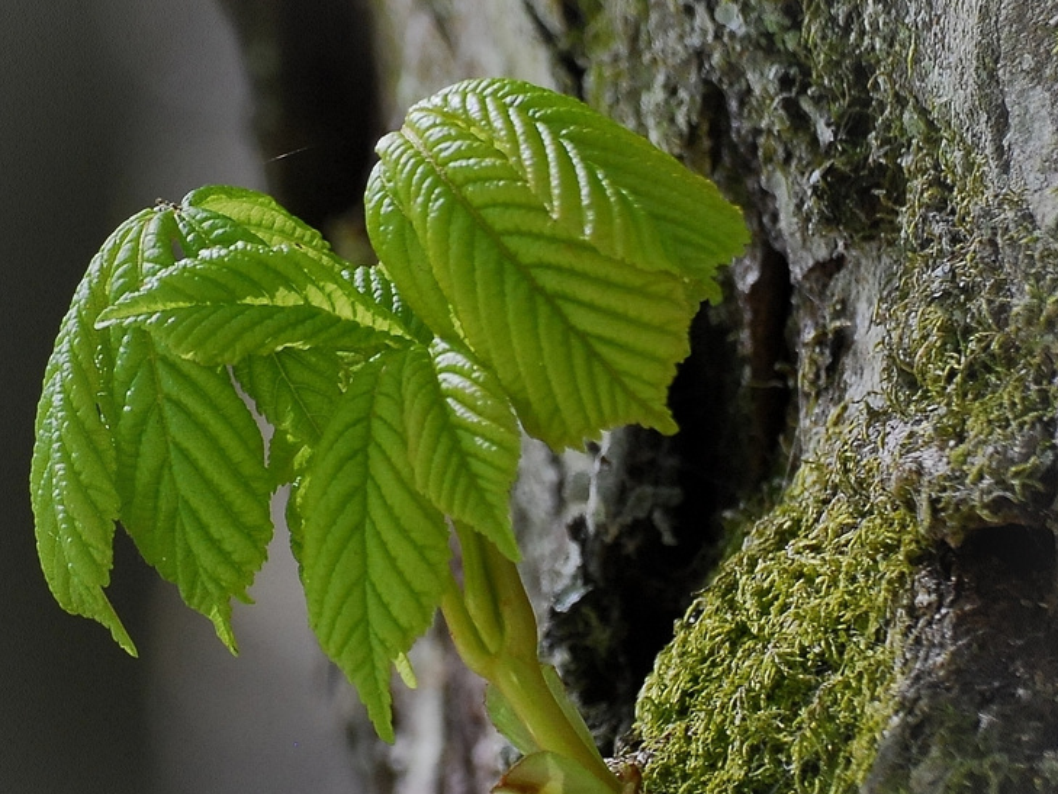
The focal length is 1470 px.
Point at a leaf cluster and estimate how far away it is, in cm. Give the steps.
Position in the image: (372, 363)
Edge pixels: (39, 546), (704, 182)
Size in the image = √((704 - 39)² + (546 - 182)²) = 758 px
Physical size ≈ 8.9 cm
Depth = focal length · physical size / size in the image = 1470 · 8.9 / 758 = 17.3 cm
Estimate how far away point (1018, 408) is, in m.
0.183
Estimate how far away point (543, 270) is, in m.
0.169
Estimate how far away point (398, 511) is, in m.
0.171
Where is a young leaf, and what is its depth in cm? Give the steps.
Position in the image: (79, 447)
Edge pixels: (74, 610), (121, 225)
Size in the image = √((121 - 74)² + (610 - 225)²) = 388 px
Physical size ≈ 4.7 cm
Depth = focal length · physical size / size in the image = 1470 · 4.7 / 388 = 17.8 cm
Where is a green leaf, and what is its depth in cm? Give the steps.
Position in the image: (144, 446)
Edge pixels: (131, 219), (131, 651)
Size in the image = 651 - 219 = 432 px
Physical size ≈ 5.2 cm
Depth = focal length · physical size / size in the image = 1470 · 5.2 / 432 = 17.7 cm
